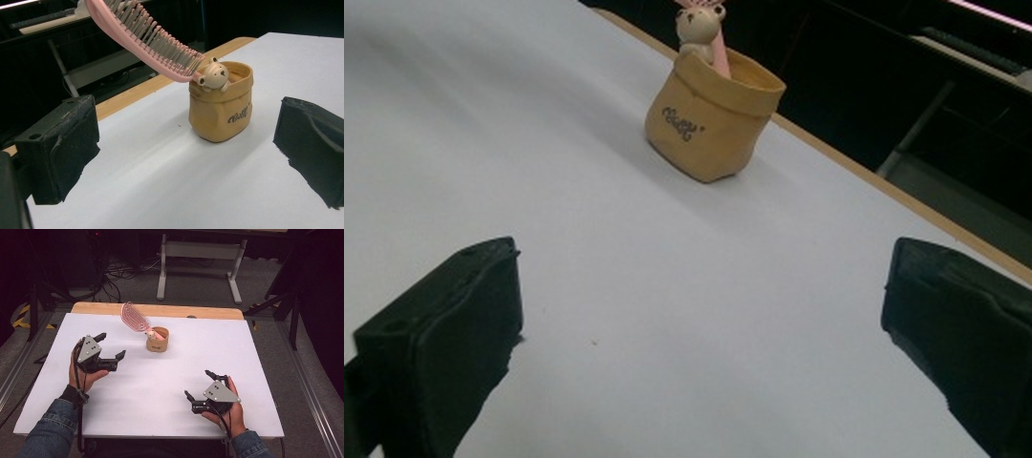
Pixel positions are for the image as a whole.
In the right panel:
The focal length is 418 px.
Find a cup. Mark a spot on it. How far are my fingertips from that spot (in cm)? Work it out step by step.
Where the fingertips would meet: pixel (699, 252), depth ≈ 11.2 cm
Cup: pixel (712, 116), depth ≈ 27.6 cm
Ahead = object depth − fingertip depth = 27.6 − 11.2 = 16.4 cm
Right of the fingertips ≈ 2.2 cm
Down from the fingertips ≈ -8.1 cm
Distance = √(ahead² + right² + down²) = √(16.4² + 2.2² + (-8.1)²) = 18.4 cm
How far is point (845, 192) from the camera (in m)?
0.379
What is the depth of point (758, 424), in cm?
16.9
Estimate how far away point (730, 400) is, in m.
0.173
